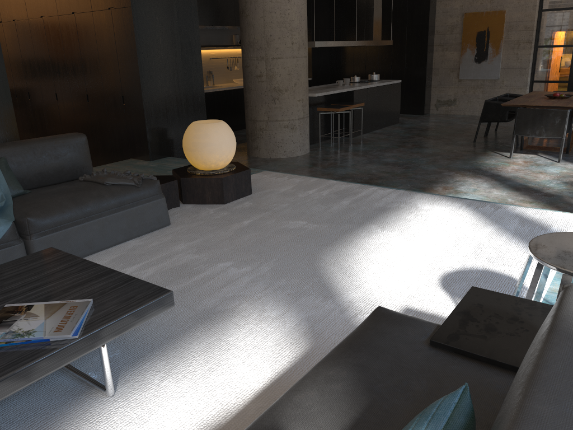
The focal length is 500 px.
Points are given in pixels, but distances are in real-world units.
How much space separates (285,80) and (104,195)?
5.02 m

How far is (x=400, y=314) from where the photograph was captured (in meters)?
1.64

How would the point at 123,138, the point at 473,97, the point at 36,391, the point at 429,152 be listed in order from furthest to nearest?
the point at 473,97, the point at 429,152, the point at 123,138, the point at 36,391

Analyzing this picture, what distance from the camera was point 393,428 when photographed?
44.8 inches

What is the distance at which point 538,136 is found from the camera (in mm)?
7259

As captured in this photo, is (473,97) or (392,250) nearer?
(392,250)

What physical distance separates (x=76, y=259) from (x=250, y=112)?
6.06m

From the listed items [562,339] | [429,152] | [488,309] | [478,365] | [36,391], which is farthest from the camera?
[429,152]

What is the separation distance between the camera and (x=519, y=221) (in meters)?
3.52

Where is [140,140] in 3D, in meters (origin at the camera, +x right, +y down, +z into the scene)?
(-1.75, -0.90, 5.96)

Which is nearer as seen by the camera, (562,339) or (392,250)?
(562,339)

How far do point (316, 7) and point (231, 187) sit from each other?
9976 mm

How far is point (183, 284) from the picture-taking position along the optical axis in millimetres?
2738

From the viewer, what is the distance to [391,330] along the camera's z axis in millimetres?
1533

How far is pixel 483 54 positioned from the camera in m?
11.6

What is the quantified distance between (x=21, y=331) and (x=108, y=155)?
16.7 ft

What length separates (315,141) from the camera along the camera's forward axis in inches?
363

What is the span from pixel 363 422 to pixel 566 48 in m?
12.1

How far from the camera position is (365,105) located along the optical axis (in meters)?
9.85

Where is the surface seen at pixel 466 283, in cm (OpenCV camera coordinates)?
(96, 36, 265)

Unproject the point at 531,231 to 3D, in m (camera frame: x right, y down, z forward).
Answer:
(1.64, 0.11, 3.33)

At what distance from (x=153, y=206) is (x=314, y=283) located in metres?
1.45

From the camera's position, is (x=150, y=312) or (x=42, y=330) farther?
(x=150, y=312)
